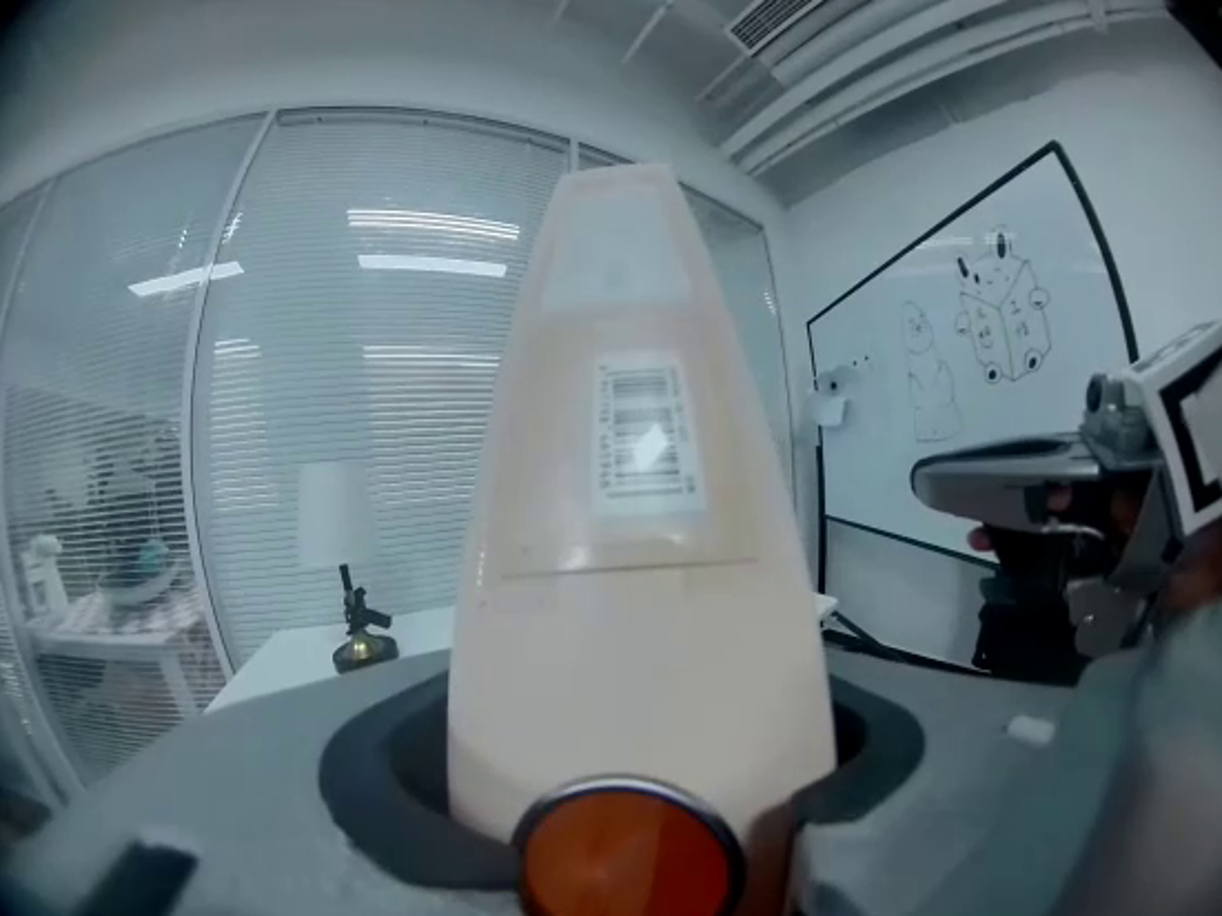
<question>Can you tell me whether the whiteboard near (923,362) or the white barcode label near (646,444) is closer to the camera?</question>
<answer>the white barcode label</answer>
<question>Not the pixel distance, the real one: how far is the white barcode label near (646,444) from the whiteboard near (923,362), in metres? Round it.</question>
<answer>1.07 metres</answer>
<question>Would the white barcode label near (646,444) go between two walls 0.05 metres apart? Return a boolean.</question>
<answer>true</answer>
